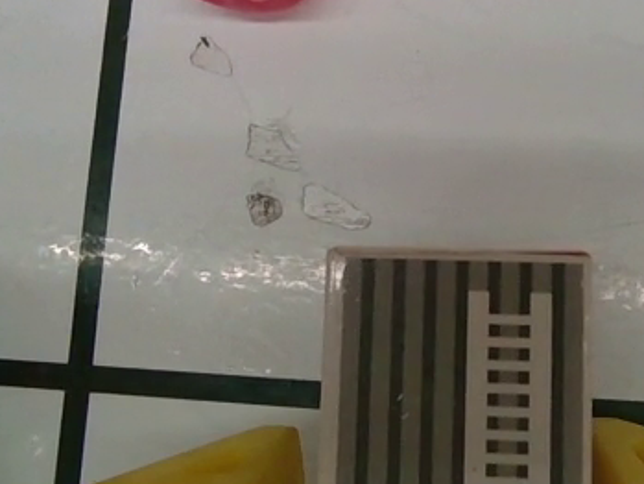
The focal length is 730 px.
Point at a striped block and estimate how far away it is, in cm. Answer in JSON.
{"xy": [454, 394], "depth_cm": 6.9}
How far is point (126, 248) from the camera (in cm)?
11.1
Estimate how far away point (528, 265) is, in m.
0.07
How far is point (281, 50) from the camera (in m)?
0.11
